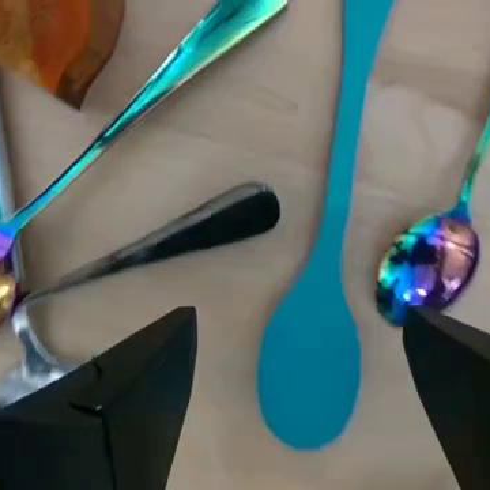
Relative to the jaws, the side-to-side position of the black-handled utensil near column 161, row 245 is 4.4 cm to the left.
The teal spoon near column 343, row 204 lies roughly 6.0 cm from the fingertips.
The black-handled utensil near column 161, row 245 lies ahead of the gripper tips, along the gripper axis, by 4.7 cm.
